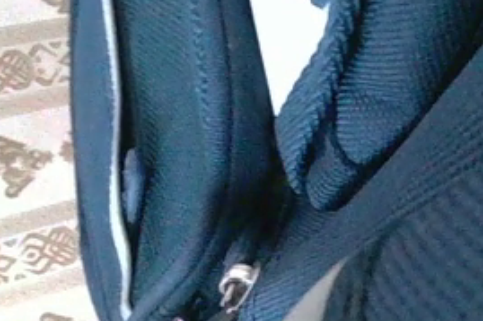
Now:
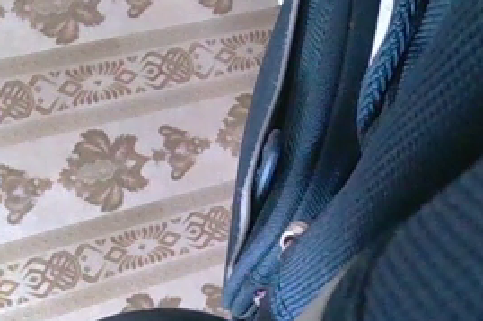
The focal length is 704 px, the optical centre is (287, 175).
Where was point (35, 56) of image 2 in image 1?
out of view
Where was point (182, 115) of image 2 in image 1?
[19, 126]
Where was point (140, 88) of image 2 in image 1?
out of view
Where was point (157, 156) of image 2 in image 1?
out of view
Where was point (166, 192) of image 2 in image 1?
out of view
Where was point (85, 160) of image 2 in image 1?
out of view
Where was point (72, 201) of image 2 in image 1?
out of view
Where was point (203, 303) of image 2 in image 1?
out of view
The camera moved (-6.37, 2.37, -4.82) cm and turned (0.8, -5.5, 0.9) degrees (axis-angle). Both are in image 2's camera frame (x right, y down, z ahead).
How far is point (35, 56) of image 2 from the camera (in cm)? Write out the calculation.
Same point in image 1: out of view, so can't triangulate
Estimated depth ~ 56.1 cm
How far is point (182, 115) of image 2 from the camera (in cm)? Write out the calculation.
Same point in image 1: (19, 126)
Lens distortion: small
Corrected for the turn = (19, 126) rotated by (-0.8, 5.5, -0.9) degrees = (93, 141)
Parallax in x = 93 - 182 = -89 px
Pixels from centre = 93 - 287 = -194 px
Depth = (focal length * move right - pixels from centre * move ahead) / parallax = (704 * (-6.37) - (-194) * (-4.82)) / (-89) = (-4484.48 - 935.08) / (-89) = -5419.56 / (-89) = 60.9 cm
